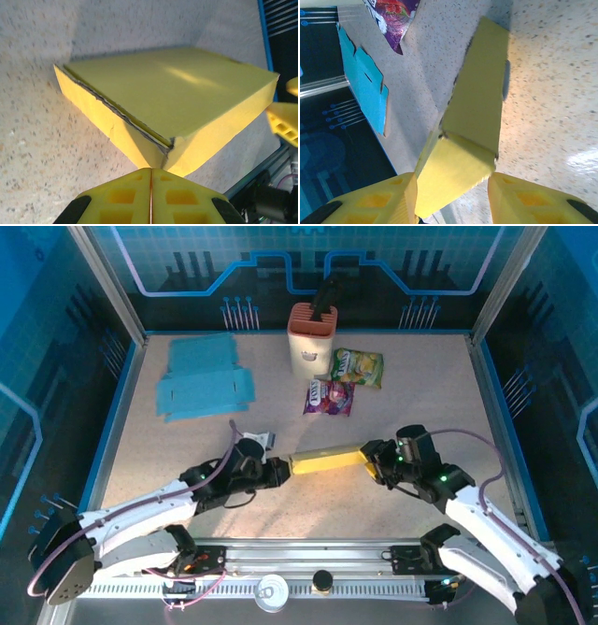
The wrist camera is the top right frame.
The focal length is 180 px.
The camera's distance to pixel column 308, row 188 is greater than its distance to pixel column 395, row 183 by 57 cm.
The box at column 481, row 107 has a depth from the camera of 10 cm.
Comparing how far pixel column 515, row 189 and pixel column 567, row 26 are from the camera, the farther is pixel column 567, row 26.
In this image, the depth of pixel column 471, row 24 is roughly 20 cm.
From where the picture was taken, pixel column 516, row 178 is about 8 cm away.
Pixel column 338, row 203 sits 6 cm from the camera.
